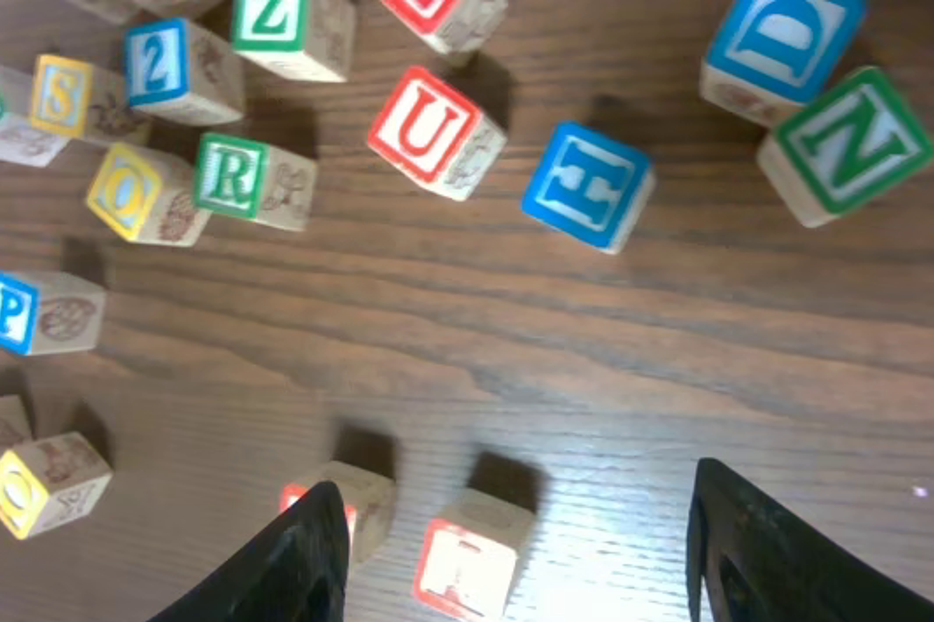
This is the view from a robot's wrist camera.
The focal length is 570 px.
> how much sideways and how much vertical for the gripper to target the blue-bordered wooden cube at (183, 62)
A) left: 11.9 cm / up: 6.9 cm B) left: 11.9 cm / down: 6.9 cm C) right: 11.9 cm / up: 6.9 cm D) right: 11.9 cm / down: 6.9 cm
A)
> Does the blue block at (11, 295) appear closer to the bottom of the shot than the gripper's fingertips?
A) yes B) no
B)
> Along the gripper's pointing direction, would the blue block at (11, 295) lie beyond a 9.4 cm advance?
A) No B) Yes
B)
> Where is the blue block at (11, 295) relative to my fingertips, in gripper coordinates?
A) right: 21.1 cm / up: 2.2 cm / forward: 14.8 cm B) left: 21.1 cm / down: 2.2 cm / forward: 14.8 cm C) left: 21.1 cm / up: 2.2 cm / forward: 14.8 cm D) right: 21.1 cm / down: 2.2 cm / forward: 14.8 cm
B)
